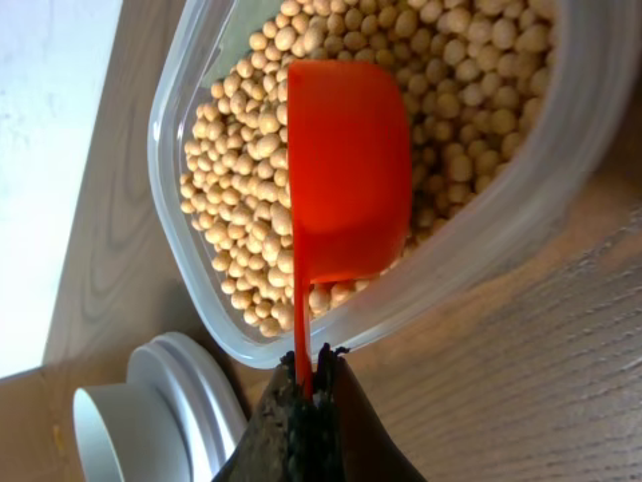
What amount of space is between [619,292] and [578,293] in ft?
0.04

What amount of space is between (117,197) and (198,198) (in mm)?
304

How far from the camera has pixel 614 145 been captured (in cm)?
12.7

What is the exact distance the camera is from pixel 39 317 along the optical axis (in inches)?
30.19

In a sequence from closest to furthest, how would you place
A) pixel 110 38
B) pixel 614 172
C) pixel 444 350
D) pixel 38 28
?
pixel 614 172
pixel 444 350
pixel 38 28
pixel 110 38

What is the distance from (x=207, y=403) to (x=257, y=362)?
0.555 ft

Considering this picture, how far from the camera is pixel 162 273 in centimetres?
37.7

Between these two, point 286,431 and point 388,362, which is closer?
point 286,431

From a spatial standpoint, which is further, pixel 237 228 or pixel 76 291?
pixel 76 291

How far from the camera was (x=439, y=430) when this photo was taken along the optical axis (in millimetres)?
189

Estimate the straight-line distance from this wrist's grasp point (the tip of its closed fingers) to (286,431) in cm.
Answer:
2.7

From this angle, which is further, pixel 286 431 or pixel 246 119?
pixel 246 119

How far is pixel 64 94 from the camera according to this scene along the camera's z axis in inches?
15.66

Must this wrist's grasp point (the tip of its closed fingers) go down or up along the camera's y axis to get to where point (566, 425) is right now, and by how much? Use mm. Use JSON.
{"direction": "down", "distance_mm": 28}

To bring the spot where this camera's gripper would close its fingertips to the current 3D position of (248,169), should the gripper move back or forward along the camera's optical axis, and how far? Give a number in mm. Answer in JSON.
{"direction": "forward", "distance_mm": 59}

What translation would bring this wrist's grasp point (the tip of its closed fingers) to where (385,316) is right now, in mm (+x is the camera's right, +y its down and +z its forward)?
(21, -15, 15)

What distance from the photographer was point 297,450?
63 mm

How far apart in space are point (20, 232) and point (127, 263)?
213 mm

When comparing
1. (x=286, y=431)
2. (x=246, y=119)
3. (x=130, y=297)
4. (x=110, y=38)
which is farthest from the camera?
(x=130, y=297)

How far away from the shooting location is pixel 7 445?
2.912 ft

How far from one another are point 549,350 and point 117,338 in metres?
0.48

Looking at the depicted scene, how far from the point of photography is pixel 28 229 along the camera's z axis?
0.54m

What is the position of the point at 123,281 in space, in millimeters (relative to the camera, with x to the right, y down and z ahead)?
(-213, 44, 457)

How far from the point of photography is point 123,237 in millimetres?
436

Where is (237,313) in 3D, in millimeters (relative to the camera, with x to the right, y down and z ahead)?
(-32, 27, 163)

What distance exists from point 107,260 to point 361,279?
446 millimetres

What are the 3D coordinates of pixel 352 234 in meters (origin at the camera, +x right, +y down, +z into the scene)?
(0.008, -0.001, 0.107)
